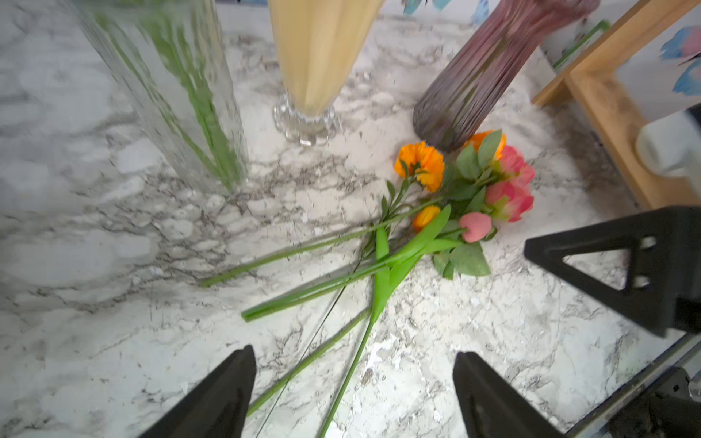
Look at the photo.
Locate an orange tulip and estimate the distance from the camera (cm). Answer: (425,216), 34 centimetres
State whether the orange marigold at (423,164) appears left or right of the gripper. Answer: The lateral correction needed for the orange marigold at (423,164) is to the right.
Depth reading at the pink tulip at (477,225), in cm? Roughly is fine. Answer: The z-distance from the camera to the pink tulip at (477,225) is 33 centimetres.
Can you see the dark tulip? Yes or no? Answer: No.
